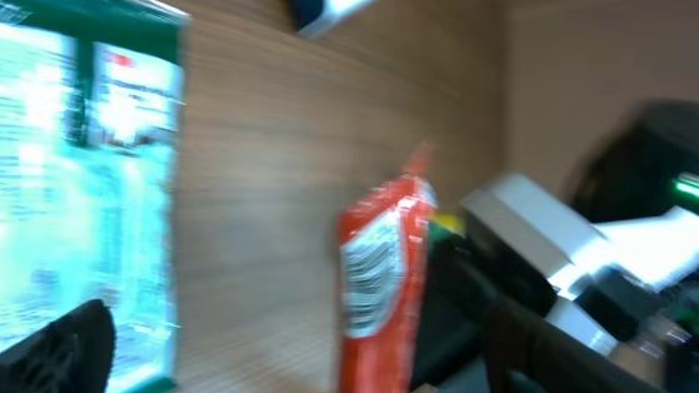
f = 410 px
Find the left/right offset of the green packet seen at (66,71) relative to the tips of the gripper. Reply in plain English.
Measured sideways from the fingers, the position of the green packet seen at (66,71) is 0.145 metres to the left.
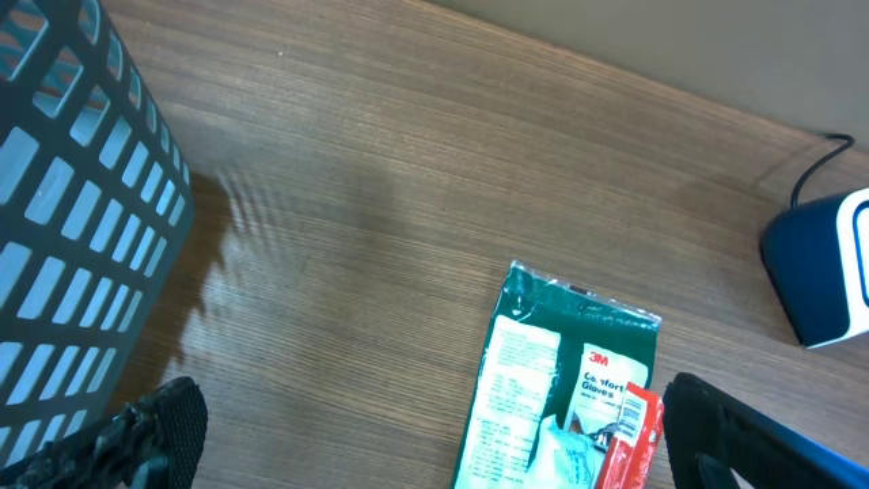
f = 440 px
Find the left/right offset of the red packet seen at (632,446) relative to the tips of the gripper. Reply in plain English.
Measured sideways from the fingers, the position of the red packet seen at (632,446) is 0.148 metres to the right.
